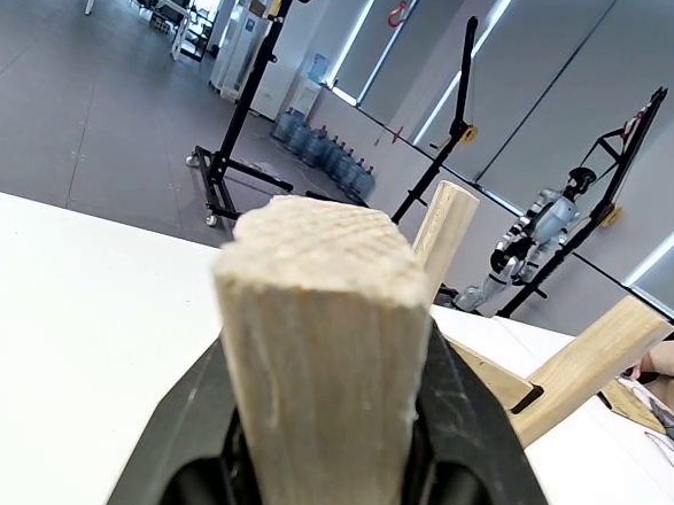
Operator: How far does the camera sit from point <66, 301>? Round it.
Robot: 27 centimeters.
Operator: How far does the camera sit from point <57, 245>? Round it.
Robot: 31 centimeters.
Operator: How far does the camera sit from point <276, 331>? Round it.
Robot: 5 centimeters.
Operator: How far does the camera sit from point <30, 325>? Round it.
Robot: 24 centimeters.
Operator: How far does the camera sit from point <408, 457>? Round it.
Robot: 6 centimeters.
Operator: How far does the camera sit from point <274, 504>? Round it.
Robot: 6 centimeters.
